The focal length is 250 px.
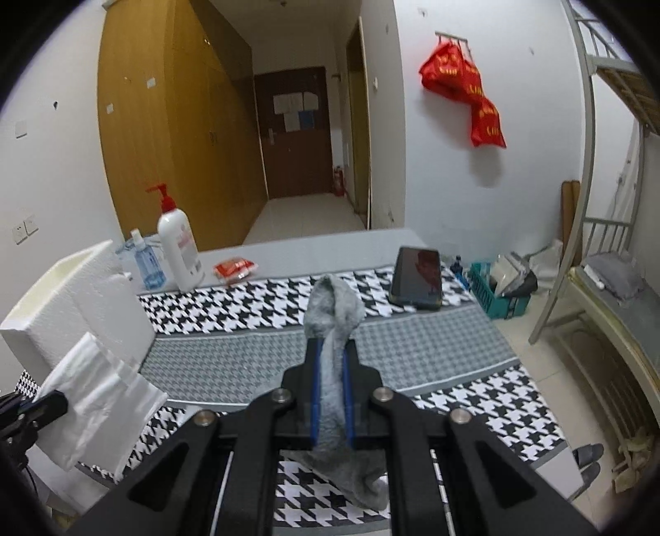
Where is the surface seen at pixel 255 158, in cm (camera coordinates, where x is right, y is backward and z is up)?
(-101.8, -306.5, 168.0)

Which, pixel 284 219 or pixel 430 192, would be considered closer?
pixel 430 192

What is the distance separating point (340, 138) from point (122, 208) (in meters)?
3.097

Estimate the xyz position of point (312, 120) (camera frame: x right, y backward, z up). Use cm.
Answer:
(-26.4, -317.2, 235.4)

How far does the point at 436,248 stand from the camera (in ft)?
4.704

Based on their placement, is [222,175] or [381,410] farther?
[222,175]

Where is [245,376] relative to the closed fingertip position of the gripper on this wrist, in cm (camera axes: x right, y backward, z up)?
(-9.7, -13.1, -7.2)

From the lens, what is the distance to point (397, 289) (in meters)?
0.359

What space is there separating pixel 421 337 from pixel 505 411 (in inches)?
5.44

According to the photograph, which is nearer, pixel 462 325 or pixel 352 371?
pixel 352 371

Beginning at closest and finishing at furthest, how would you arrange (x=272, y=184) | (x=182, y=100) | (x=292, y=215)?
(x=182, y=100), (x=292, y=215), (x=272, y=184)

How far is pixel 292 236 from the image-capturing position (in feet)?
8.248

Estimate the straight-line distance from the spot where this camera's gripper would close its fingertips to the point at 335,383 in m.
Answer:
0.033

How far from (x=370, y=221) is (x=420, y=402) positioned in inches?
83.74

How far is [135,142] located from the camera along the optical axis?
1.007 metres

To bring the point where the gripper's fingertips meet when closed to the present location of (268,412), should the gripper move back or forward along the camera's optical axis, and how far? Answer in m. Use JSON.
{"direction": "back", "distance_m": 0.061}

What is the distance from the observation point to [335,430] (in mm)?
87

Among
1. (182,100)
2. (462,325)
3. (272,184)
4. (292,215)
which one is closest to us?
(462,325)

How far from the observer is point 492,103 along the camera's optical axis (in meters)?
0.893

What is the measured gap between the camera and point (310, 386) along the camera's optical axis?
0.083 m

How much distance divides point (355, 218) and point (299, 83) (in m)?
2.282

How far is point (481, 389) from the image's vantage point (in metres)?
0.216

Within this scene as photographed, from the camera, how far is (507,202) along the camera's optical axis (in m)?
1.270

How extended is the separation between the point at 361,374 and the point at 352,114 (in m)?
2.832

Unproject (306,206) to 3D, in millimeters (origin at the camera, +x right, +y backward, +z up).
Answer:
(-329, -3337, 1016)

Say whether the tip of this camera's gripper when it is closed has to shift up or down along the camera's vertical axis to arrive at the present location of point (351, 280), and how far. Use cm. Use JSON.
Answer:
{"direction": "up", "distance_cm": 3.6}

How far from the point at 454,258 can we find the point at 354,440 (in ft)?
5.354
